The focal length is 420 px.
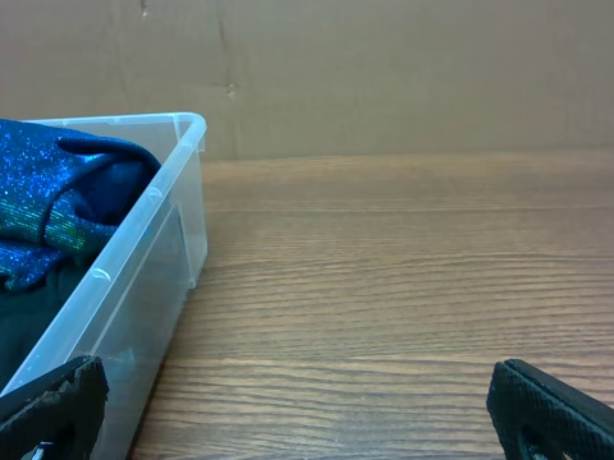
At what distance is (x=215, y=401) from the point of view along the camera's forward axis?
0.924 ft

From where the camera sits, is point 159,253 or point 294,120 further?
point 294,120

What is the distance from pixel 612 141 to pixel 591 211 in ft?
0.744

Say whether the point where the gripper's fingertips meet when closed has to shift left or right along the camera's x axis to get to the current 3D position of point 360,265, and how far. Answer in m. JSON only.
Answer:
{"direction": "right", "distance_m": 0.053}

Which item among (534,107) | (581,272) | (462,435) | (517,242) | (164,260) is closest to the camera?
(462,435)

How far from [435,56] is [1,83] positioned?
0.608m

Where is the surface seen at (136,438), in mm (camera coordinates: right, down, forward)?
(-109, 133, 261)

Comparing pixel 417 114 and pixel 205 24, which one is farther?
pixel 417 114

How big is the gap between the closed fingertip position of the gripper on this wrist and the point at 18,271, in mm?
206

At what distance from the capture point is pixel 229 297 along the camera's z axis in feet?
1.214

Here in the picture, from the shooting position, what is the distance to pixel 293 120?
60.1cm

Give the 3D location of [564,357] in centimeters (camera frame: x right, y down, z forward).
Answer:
(18.6, 9.2, 30.2)

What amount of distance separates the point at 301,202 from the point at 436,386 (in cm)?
28.2

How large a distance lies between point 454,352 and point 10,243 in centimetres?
30.2

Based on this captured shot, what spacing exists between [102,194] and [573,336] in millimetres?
353

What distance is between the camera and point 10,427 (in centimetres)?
6.4

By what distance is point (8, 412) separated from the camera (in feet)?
0.211

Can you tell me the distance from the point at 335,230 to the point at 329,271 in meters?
0.072

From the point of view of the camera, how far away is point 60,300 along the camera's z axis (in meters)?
0.220

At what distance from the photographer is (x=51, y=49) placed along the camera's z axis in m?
0.552

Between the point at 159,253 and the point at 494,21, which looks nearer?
the point at 159,253

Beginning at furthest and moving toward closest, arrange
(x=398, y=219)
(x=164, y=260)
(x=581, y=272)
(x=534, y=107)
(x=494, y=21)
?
(x=534, y=107)
(x=494, y=21)
(x=398, y=219)
(x=581, y=272)
(x=164, y=260)

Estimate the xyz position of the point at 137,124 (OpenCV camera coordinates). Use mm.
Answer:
(-158, -98, 380)

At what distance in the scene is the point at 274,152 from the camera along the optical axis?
2.051 feet

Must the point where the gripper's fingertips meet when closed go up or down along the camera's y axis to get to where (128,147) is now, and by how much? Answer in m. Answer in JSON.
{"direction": "up", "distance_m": 0.094}

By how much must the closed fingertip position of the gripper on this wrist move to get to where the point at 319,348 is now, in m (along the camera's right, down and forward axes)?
(0.012, 0.056, 0.223)

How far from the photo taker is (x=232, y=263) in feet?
1.352
